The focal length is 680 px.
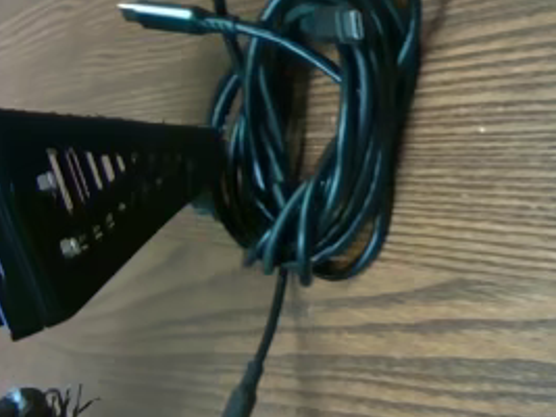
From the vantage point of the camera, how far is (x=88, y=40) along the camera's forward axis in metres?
0.45

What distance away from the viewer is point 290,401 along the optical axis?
28.2 cm

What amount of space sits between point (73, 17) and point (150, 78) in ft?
0.41

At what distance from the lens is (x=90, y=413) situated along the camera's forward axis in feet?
1.50

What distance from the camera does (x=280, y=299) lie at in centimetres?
28.1

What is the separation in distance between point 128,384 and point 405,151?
0.25 metres

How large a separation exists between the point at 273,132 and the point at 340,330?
0.08m

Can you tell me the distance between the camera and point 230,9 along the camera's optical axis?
1.027 feet

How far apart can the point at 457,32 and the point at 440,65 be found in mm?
12

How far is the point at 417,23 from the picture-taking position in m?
0.21

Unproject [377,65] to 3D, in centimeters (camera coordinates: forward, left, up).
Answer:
(21.2, -3.2, 4.5)

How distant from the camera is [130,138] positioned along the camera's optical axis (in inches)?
9.26

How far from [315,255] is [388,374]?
49 mm

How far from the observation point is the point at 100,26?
43.2cm

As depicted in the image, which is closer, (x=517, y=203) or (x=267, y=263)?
(x=517, y=203)

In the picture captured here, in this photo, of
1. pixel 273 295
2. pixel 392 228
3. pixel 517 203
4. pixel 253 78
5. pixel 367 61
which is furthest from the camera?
pixel 273 295

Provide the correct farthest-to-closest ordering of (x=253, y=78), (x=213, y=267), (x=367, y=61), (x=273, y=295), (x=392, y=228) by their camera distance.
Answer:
(x=213, y=267) → (x=273, y=295) → (x=253, y=78) → (x=392, y=228) → (x=367, y=61)

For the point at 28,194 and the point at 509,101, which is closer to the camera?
the point at 509,101

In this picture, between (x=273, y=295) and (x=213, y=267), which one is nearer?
(x=273, y=295)

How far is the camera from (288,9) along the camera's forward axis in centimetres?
23.7

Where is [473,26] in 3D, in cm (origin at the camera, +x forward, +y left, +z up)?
(20.0, -6.0, 5.6)

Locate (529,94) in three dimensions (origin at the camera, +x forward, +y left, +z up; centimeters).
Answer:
(18.4, -7.2, 3.3)

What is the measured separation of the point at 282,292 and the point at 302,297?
1.0 centimetres
